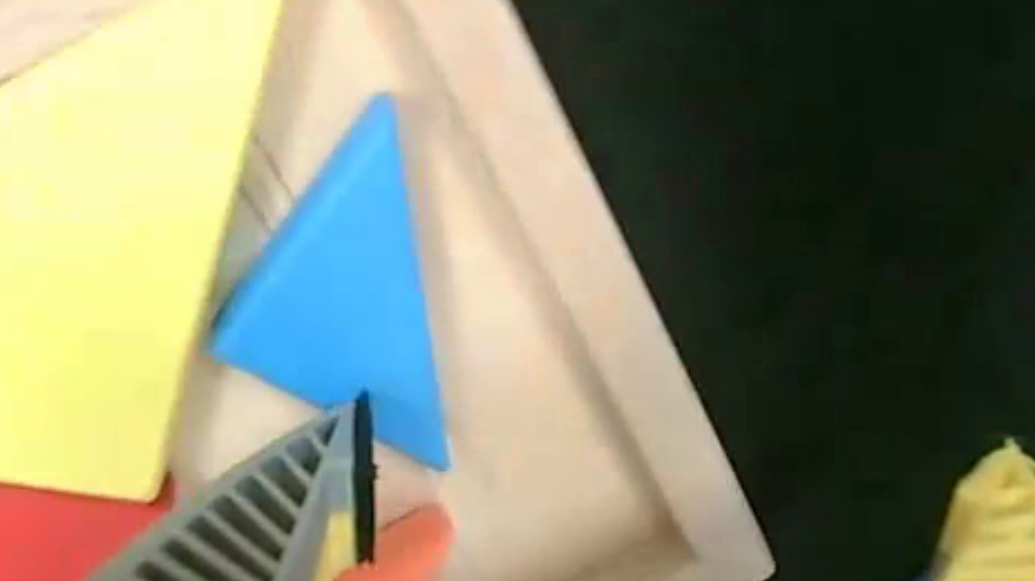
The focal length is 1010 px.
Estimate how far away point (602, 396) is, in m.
0.137
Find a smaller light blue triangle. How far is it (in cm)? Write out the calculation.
Pixel: (323, 320)
Endpoints: (221, 312), (422, 280)
Size in the image = √((422 − 221)² + (312 − 280)²) = 204 px
True size ≈ 2.4 cm
Distance = focal length × true size ÷ size in the image = 1010 × 2.4 ÷ 204 = 11.9 cm
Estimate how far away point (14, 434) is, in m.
0.118
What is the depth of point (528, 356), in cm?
13.1
